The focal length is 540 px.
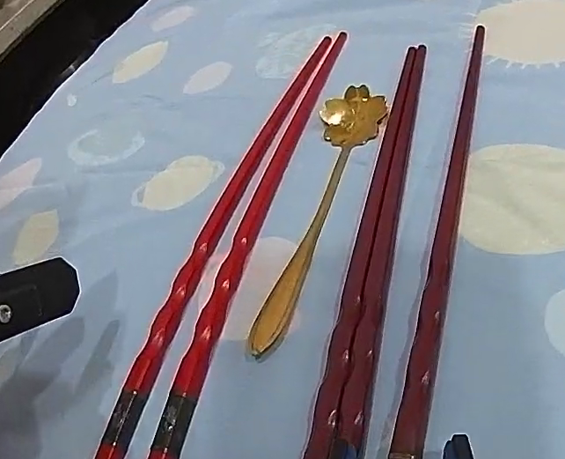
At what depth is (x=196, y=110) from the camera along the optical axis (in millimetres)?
284

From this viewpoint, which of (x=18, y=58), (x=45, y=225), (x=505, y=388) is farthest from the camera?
(x=18, y=58)

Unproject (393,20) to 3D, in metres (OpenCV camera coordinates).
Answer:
(0.054, -0.113, 0.272)

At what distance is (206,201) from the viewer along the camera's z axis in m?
0.227

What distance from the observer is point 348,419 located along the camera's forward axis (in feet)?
0.443

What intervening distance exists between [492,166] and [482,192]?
0.013 metres

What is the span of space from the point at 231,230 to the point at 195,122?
3.60 inches

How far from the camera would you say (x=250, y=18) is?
1.131 ft

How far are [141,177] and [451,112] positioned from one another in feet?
0.483

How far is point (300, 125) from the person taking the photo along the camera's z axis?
234 millimetres

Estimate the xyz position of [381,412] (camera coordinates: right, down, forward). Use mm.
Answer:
(25, 48, 136)

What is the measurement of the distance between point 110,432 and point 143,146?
15.8 centimetres

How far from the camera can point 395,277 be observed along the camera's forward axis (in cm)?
16.3

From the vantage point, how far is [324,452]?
132 mm

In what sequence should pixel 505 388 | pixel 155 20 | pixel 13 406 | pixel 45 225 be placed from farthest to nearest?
1. pixel 155 20
2. pixel 45 225
3. pixel 13 406
4. pixel 505 388

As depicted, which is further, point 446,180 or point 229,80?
point 229,80

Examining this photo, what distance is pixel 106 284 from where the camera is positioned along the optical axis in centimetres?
22.0

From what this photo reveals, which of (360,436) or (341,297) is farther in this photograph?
(341,297)

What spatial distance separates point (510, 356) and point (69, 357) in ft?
0.532

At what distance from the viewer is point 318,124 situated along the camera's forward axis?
0.760ft

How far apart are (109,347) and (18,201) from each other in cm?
16.5

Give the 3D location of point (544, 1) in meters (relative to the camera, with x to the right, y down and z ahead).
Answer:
(0.124, -0.122, 0.238)
